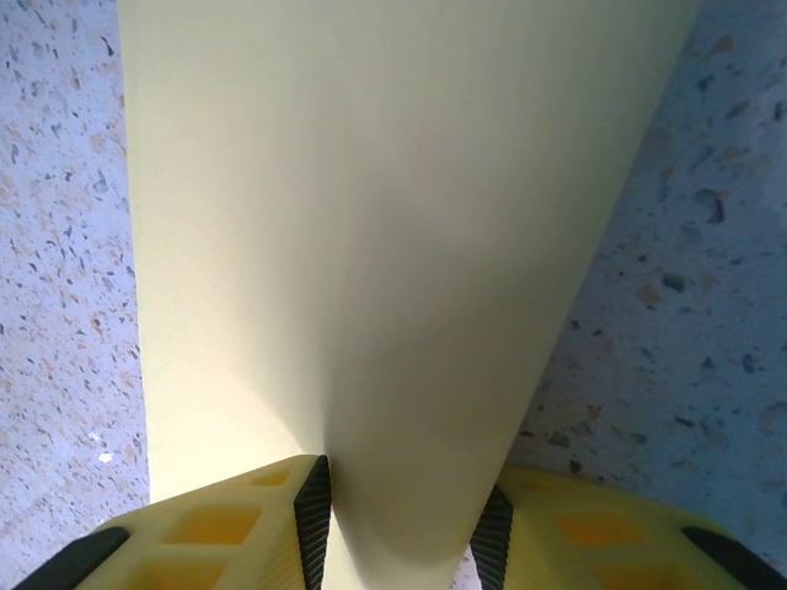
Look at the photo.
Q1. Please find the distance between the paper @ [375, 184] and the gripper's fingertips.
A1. I estimate 5.6 centimeters.

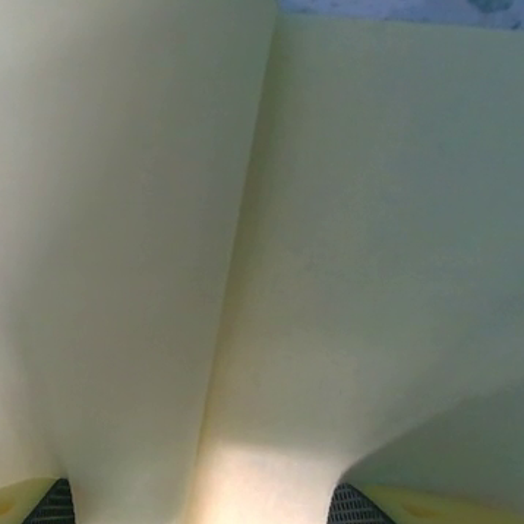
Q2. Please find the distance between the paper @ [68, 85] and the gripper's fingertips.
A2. I estimate 6.9 centimeters.

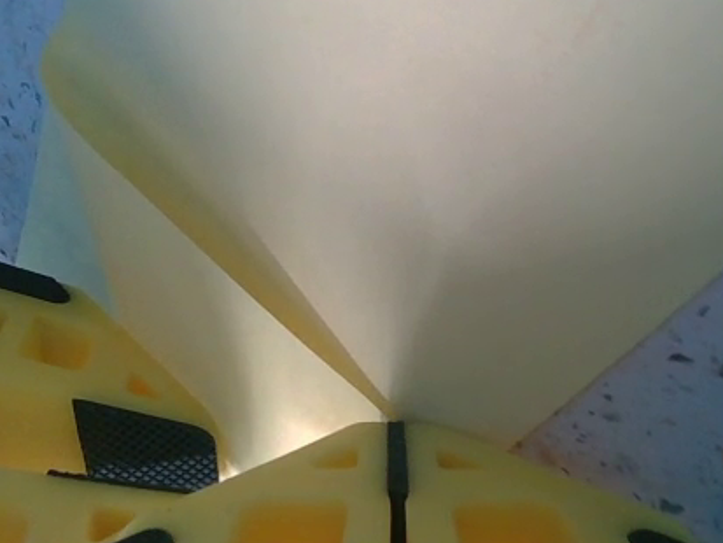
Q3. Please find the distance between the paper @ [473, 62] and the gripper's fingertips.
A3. I estimate 5.4 centimeters.

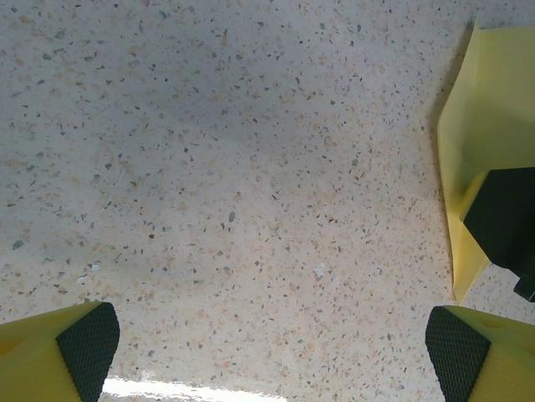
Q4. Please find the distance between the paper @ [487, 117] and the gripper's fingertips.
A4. I estimate 24.2 centimeters.

